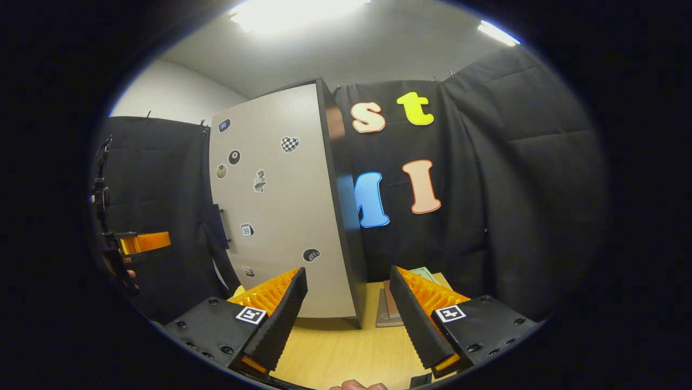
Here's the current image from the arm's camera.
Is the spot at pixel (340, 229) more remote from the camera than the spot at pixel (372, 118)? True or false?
False.
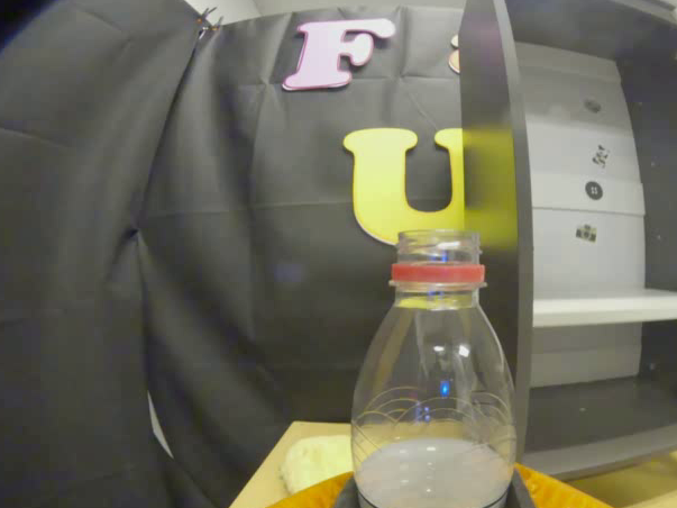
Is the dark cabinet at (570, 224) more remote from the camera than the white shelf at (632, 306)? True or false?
True.
